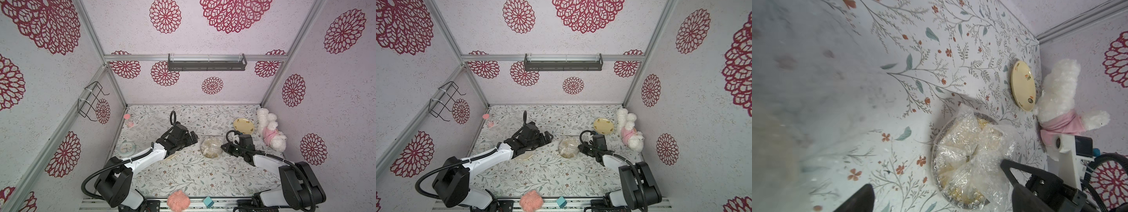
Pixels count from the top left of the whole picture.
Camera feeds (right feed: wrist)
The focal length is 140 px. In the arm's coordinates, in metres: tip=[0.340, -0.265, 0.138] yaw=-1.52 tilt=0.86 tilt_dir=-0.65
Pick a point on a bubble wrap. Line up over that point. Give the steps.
Bubble wrap: at (980, 143)
Spot straight below the gripper: (889, 162)
Offset right in the image ~ 0.135 m
Offset up in the image ~ 0.020 m
Image right, in the arm's axes = (cos(yaw), sin(yaw)) = (cos(-1.52), sin(-1.52)) = (0.051, -0.999)
Image up, in the arm's axes = (-sin(yaw), cos(yaw)) = (0.999, 0.051)
Move = offset right * image right + offset up * image up = 0.135 * (0.051, -0.999) + 0.020 * (0.999, 0.051) = (0.027, -0.134) m
Goal = tip + move = (0.340, -0.265) + (0.027, -0.134) = (0.367, -0.399) m
Length of the move = sqrt(0.027**2 + (-0.134)**2) = 0.137 m
Lined up already (within 0.02 m)? 0.137 >= 0.02, so no
